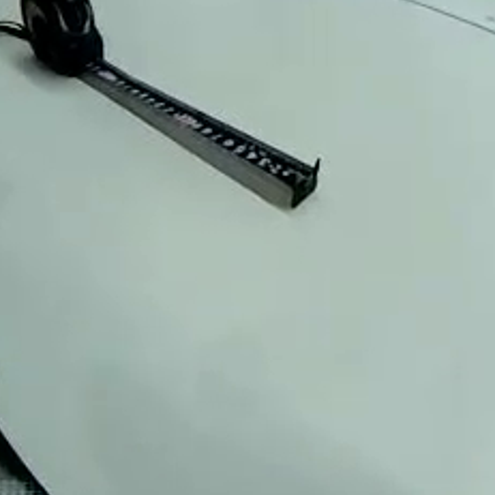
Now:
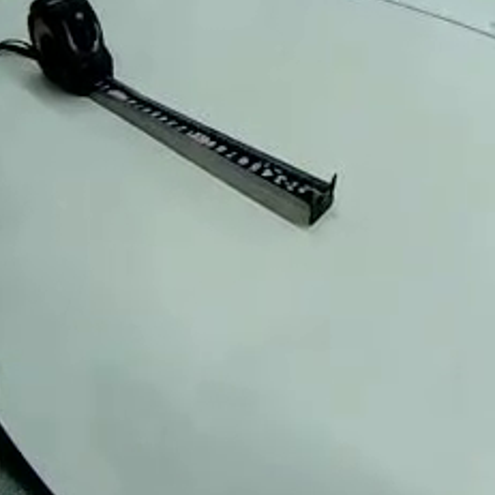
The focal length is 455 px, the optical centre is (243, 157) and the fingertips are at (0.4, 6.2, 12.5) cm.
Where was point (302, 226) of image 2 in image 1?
[285, 210]
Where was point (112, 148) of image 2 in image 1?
[101, 130]
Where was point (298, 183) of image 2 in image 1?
[282, 166]
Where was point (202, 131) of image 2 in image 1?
[188, 113]
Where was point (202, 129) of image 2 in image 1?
[188, 111]
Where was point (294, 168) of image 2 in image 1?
[278, 151]
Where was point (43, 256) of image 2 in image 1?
[31, 238]
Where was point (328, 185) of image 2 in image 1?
[312, 169]
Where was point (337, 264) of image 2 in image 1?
[324, 253]
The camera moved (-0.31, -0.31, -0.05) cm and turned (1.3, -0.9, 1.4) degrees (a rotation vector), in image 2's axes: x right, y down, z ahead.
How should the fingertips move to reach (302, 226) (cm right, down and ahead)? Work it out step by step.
In image 1: (285, 210)
Lens distortion: small
Corrected for the turn = (285, 210) rotated by (-1.3, 0.9, -1.4) degrees = (294, 219)
Shift in x = 294 − 302 = -8 px, too small to triangulate
Depth ≈ 27.4 cm
Right of the camera = (x − centre x) × depth ÷ focal length = (302 − 243) × 27.4 ÷ 455 = 3.6 cm
Down from the camera = (y − centre y) × depth ÷ focal length = (226 − 157) × 27.4 ÷ 455 = 4.2 cm
From the fingertips = (right, down, depth) − fingertips = (3.6, 4.2, 27.4) − (0.4, 6.2, 12.5) = (3.2, -2.0, 14.9) cm
If I closed now, would that point be between the fingertips? no
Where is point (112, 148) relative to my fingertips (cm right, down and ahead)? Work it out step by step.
In image 1: (101, 130)
Lens distortion: small
Corrected for the turn = (101, 130) rotated by (-1.3, 0.9, -1.4) degrees = (108, 144)
Shift in x = 108 − 112 = -4 px, too small to triangulate
Depth ≈ 33.7 cm
Right of the camera ≈ -10.0 cm
Down from the camera ≈ -0.6 cm
From the fingertips = (right, down, depth) − fingertips = (-10.0, -0.6, 33.7) − (0.4, 6.2, 12.5) = (-10.4, -6.8, 21.2) cm
If I closed now, would that point be between the fingertips? no
